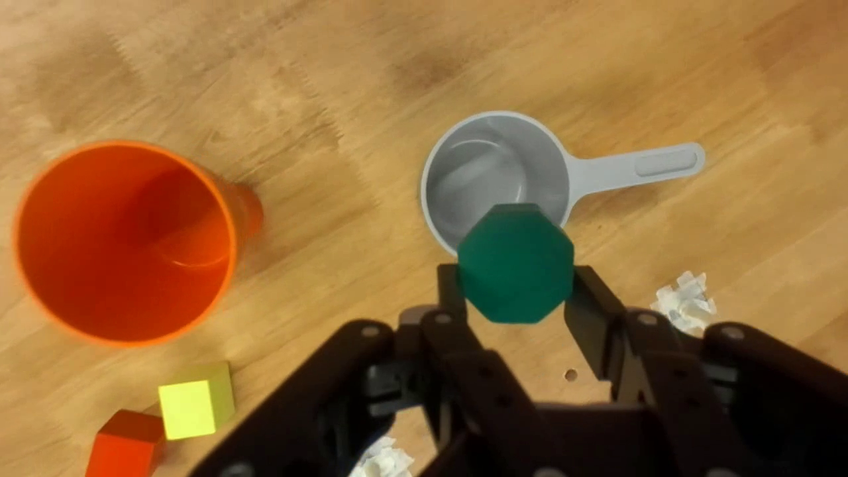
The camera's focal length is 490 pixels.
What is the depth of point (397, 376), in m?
0.117
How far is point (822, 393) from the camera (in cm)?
9.7
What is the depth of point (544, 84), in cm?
32.1
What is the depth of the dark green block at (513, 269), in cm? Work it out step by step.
True size ≈ 3.8 cm
Edge pixels: (476, 307), (556, 226)
Size in pixels = √((556 − 476)² + (307 − 226)²) = 114 px
Depth = focal length × true size / size in pixels = 490 × 3.8 / 114 = 16.3 cm
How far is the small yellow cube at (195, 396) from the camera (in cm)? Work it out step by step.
True size ≈ 4.0 cm
Edge pixels: (191, 367), (202, 434)
Size in pixels = √((202 − 191)² + (434 − 367)²) = 68 px
Depth = focal length × true size / size in pixels = 490 × 4.0 / 68 = 28.8 cm
